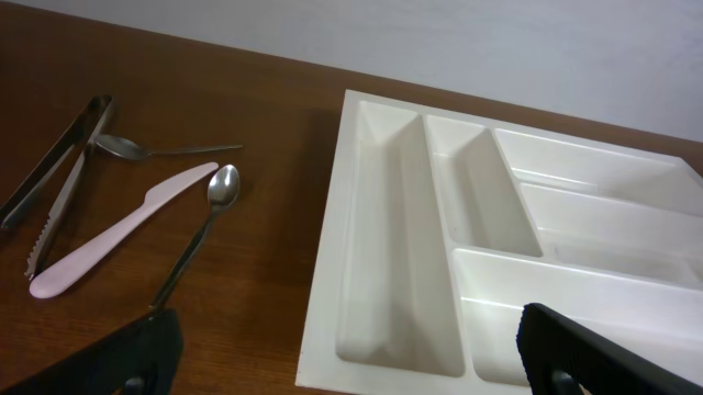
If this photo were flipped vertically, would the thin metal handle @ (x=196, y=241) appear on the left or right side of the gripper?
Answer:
left
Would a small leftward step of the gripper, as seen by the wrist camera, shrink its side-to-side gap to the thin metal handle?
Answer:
yes
